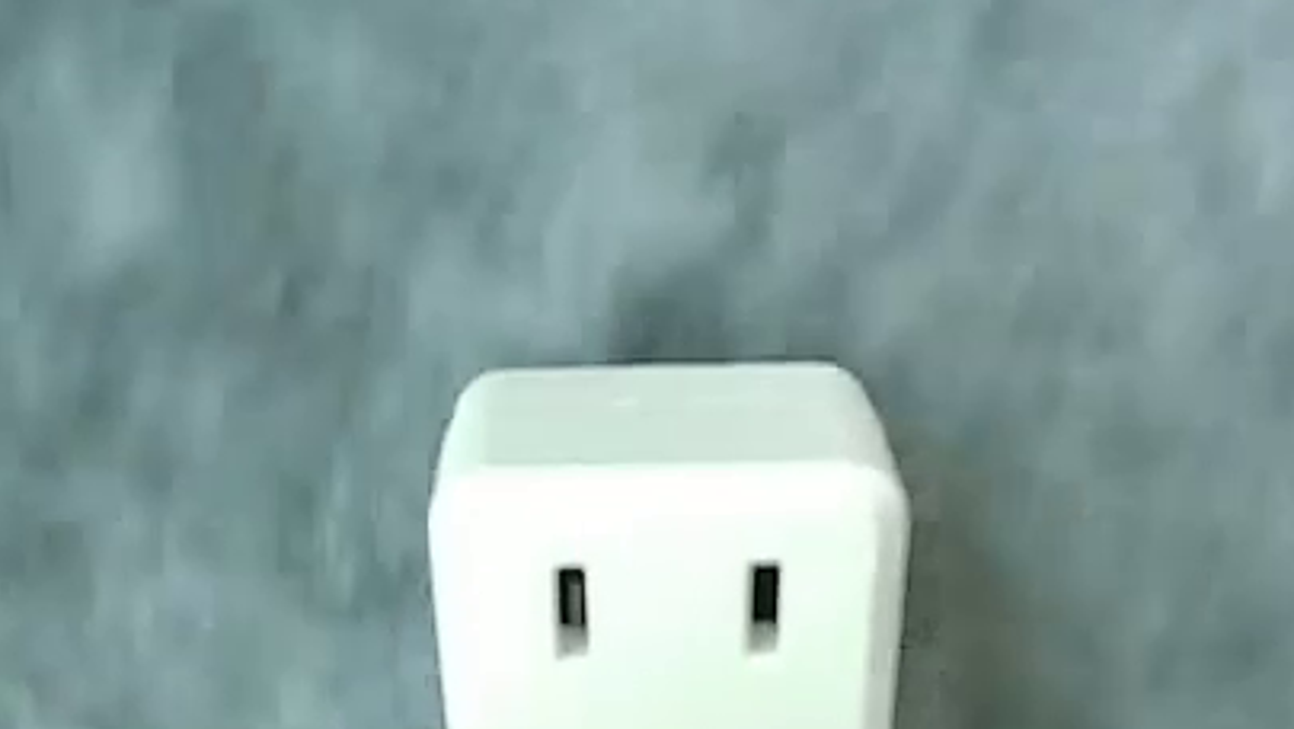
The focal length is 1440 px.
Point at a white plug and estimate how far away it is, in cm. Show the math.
Location: (669, 541)
Opposite edges: (445, 709), (889, 709)
Apparent span = 889 - 445 = 444 px
True span ≈ 3.1 cm
Depth = focal length * true span / apparent span = 1440 * 3.1 / 444 = 10.1 cm
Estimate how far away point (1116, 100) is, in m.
0.10
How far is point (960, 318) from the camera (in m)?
0.11
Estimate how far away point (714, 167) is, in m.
0.10
